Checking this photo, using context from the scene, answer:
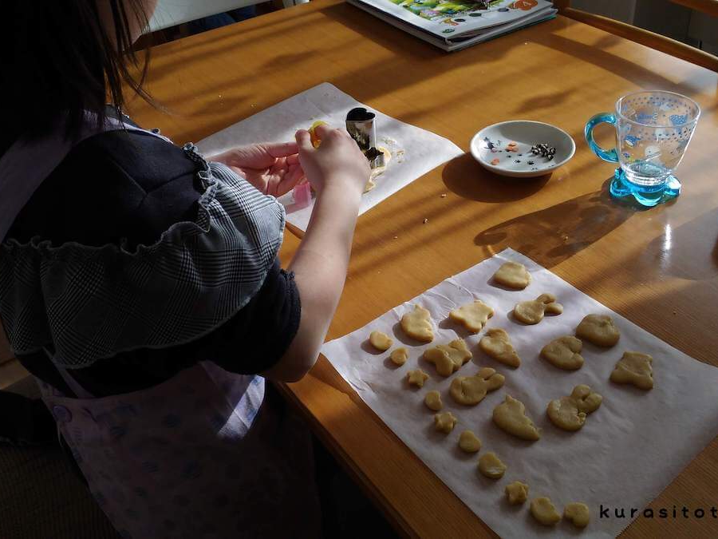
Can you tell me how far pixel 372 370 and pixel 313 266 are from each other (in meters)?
0.13

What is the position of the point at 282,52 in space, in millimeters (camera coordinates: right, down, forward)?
(-153, -434, 1405)

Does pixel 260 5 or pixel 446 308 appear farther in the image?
pixel 260 5

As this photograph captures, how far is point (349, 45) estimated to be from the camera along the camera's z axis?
1404 millimetres

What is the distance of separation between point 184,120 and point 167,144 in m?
0.56

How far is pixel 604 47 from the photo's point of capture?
1.30m

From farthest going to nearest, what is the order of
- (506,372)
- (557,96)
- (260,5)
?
(260,5)
(557,96)
(506,372)

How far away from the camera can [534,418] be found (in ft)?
2.24

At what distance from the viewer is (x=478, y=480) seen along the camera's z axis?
63 cm

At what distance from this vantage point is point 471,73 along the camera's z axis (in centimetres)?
127

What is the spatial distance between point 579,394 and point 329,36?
101cm

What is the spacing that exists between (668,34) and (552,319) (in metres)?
2.17

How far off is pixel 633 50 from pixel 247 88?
711 mm

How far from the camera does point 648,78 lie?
1.19 m

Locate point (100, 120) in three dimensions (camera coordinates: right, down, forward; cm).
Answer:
(-23, -13, 62)

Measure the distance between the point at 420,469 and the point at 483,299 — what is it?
0.24m

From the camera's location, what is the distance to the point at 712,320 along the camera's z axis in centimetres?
75

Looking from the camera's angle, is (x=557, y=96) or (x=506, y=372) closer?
(x=506, y=372)

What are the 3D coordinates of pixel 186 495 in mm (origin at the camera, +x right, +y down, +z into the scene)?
(-210, 274, 858)

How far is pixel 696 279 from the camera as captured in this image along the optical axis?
0.81m

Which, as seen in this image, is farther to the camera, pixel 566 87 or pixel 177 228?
pixel 566 87

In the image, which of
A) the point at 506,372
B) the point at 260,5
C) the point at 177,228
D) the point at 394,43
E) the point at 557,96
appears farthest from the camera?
the point at 260,5

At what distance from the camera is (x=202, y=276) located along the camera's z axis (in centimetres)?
63
